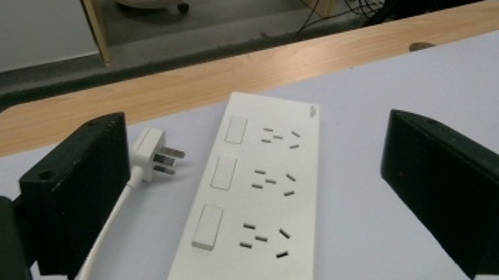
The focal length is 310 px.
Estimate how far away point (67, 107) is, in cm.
35.3
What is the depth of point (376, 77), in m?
0.356
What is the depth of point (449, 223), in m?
0.074
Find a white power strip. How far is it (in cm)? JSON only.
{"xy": [248, 239], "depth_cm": 20.1}
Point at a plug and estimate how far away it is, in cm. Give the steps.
Pixel: (153, 156)
Edges: (137, 140), (172, 174)
Apparent size = sqrt((172 - 137)^2 + (174 - 140)^2) = 49 px
Actual size ≈ 4.0 cm
Depth = focal length * actual size / apparent size = 310 * 4.0 / 49 = 25.3 cm
